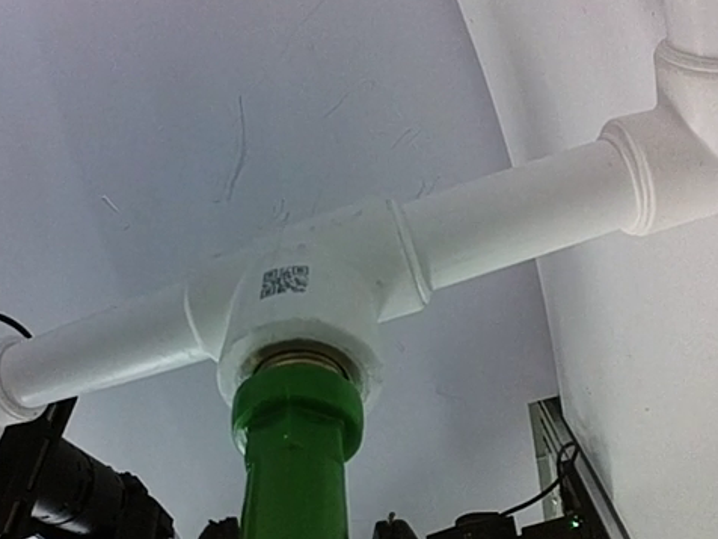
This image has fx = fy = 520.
Between the white pipe joint at x=293, y=299 and point x=128, y=261, how far is it? 55.0 centimetres
Please estimate how far point x=273, y=375 lies from the green tap at x=297, y=465. 2.1 centimetres
Can you tell me whether the green tap at x=297, y=465 or the white pipe joint at x=293, y=299 is closer to the camera? the green tap
